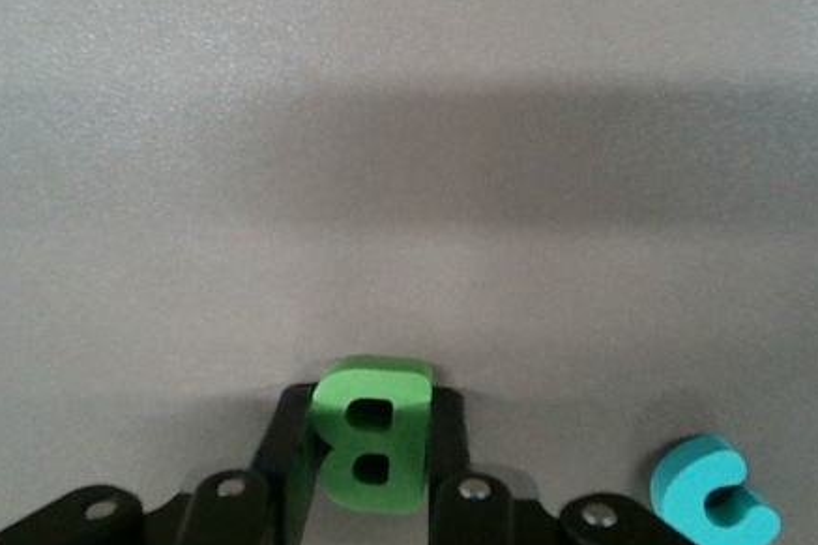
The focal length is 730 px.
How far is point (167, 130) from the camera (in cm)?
15.1
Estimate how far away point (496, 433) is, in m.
0.157
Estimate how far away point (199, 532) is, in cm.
10.9
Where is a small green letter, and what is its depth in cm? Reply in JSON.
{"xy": [369, 411], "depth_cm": 15.3}
